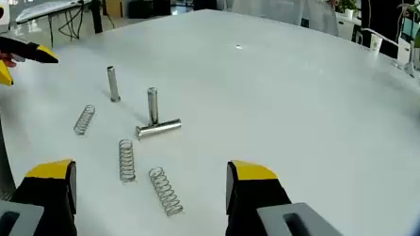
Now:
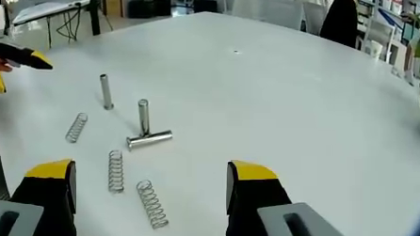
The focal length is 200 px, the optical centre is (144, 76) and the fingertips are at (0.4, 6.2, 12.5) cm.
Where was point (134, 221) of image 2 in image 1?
[145, 210]
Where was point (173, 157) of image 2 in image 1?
[182, 146]
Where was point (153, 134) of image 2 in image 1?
[161, 124]
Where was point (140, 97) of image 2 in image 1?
[149, 86]
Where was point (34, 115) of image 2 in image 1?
[39, 110]
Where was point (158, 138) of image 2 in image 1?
[167, 127]
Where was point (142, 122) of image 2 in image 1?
[151, 111]
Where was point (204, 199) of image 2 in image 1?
[209, 194]
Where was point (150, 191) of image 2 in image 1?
[162, 178]
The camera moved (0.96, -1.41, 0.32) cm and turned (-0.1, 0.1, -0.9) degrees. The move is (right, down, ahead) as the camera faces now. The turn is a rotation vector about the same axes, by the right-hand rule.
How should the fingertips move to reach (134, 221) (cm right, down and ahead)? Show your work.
Same point in image 1: (145, 210)
Lens distortion: too large to triangulate
Estimated depth ≈ 14.9 cm
Right of the camera ≈ -1.0 cm
Down from the camera ≈ 13.5 cm
Offset = (right, down, depth) - fingertips = (-1.0, 13.5, 14.9) - (0.4, 6.2, 12.5) = (-1.4, 7.3, 2.4) cm
Between the fingers? no
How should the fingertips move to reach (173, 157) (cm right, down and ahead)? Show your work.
Same point in image 1: (182, 146)
Lens distortion: too large to triangulate
Estimated depth ≈ 22.1 cm
Right of the camera ≈ 3.5 cm
Down from the camera ≈ 9.7 cm
Offset = (right, down, depth) - fingertips = (3.5, 9.7, 22.1) - (0.4, 6.2, 12.5) = (3.1, 3.5, 9.6) cm
Between the fingers? no
